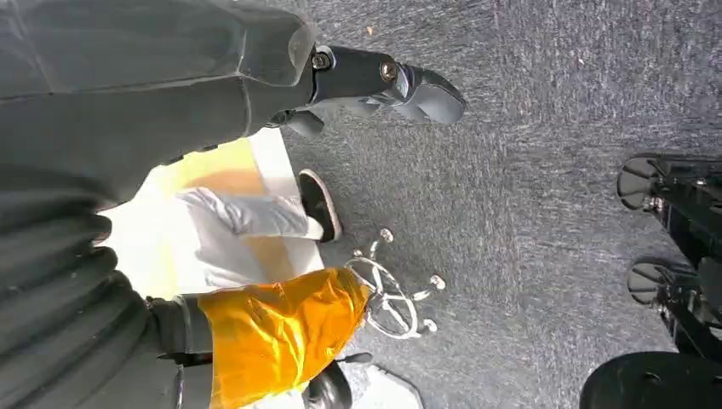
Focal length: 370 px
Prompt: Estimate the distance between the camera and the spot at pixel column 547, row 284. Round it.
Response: 0.89 metres.

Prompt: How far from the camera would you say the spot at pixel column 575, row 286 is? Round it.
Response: 0.84 metres.

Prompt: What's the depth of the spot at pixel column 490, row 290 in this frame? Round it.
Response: 1.04 metres.

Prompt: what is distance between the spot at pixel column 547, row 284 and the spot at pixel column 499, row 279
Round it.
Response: 0.13 metres.

